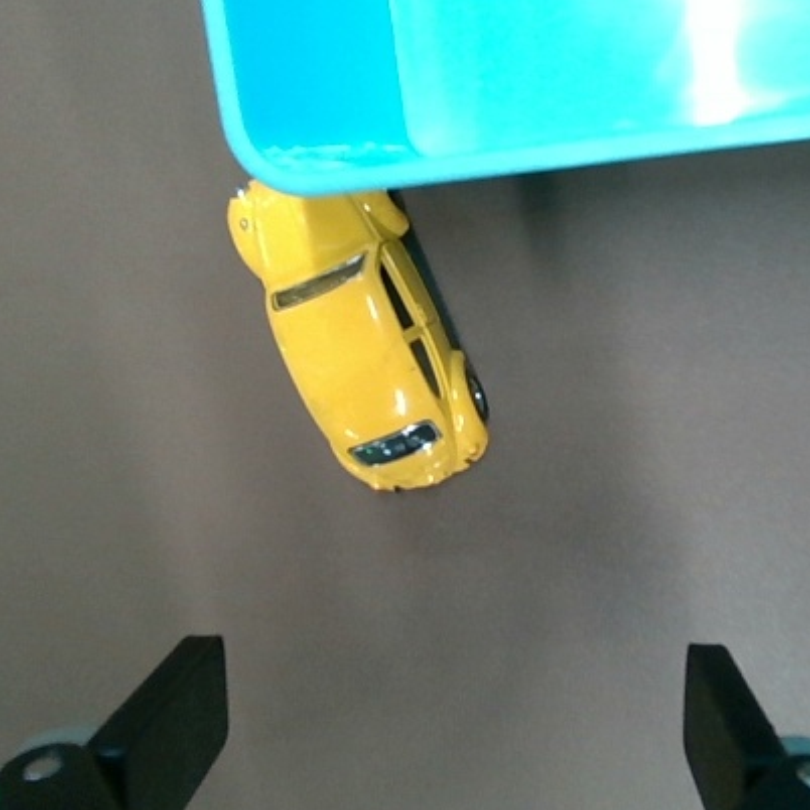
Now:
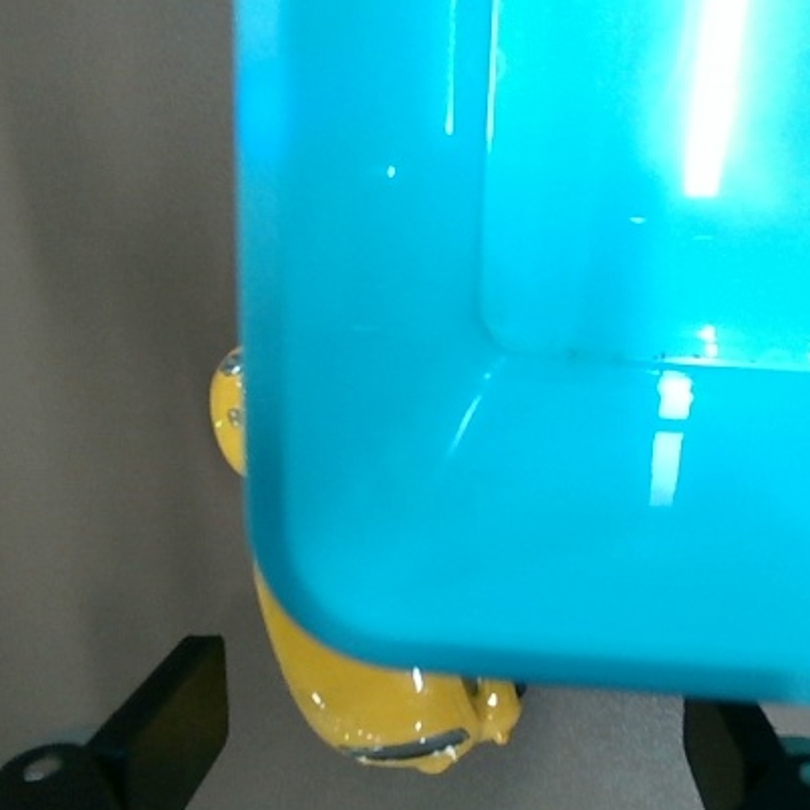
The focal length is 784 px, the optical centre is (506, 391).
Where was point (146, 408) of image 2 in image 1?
[187, 252]
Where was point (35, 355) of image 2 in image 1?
[106, 227]
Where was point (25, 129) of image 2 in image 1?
[80, 64]
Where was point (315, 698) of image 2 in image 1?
[326, 416]
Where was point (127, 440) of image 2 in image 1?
[177, 279]
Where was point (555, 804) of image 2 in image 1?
[531, 521]
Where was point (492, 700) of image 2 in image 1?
[458, 416]
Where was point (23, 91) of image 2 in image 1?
[75, 37]
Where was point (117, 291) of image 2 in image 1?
[156, 168]
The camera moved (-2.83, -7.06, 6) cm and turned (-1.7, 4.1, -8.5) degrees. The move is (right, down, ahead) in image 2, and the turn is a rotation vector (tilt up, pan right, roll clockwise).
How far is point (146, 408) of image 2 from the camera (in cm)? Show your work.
Same point in image 1: (187, 252)
Lens distortion: small
Without the rotation = (187, 252) rotated by (1.7, -4.1, 8.5) degrees = (144, 171)
Parallax in y = 171 − 408 = -237 px
Pixels from centre = 171 − 391 = -220 px
Depth = (focal length × move down − pixels from centre × move ahead) / parallax = (784 × (-7.06) − (-220) × 6) / (-237) = (-5535.04 − (-1320)) / (-237) = -4215.04 / (-237) = 17.8 cm
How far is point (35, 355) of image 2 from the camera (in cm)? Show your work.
Same point in image 1: (106, 227)
Lens distortion: small
Without the rotation = (106, 227) rotated by (1.7, -4.1, 8.5) degrees = (61, 131)
Parallax in y = 131 − 355 = -224 px
Pixels from centre = 131 − 391 = -260 px
Depth = (focal length × move down − pixels from centre × move ahead) / parallax = (784 × (-7.06) − (-260) × 6) / (-224) = (-5535.04 − (-1560)) / (-224) = -3975.04 / (-224) = 17.7 cm
